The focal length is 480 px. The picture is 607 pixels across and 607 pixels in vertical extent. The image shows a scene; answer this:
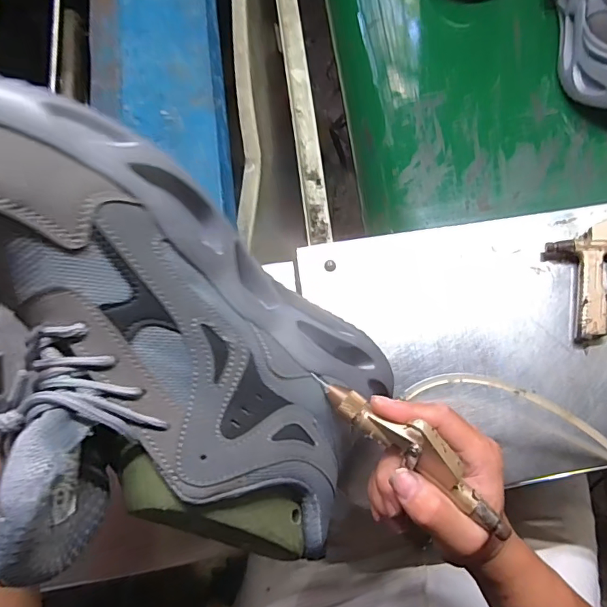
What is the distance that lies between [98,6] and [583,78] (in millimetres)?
532

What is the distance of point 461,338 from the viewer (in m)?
0.398

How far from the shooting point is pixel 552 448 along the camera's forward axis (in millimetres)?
365

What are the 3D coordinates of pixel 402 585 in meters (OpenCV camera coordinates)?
(0.095, 0.261, 0.419)

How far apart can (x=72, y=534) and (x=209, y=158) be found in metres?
0.377

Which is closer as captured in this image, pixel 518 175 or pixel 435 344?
pixel 435 344

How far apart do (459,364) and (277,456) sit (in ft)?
0.663

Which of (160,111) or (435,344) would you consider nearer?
(435,344)

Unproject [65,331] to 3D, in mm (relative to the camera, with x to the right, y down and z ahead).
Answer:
(-98, 13, 231)

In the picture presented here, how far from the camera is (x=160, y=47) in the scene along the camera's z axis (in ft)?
1.872

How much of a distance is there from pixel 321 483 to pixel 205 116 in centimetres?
40.3

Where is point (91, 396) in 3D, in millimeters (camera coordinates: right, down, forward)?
(-87, 41, 226)

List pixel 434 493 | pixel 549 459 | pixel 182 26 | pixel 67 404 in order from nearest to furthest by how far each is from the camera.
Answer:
pixel 67 404 → pixel 434 493 → pixel 549 459 → pixel 182 26

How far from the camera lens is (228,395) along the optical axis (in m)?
0.253

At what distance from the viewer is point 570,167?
17.70 inches

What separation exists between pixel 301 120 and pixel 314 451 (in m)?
0.510

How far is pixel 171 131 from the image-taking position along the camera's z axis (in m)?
0.528

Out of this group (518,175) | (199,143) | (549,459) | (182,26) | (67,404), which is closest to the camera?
(67,404)

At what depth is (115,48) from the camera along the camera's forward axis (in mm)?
575

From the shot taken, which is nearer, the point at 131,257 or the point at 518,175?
the point at 131,257

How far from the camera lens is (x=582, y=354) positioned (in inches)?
14.86

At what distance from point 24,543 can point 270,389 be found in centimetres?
12.1

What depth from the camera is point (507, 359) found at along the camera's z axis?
387 millimetres
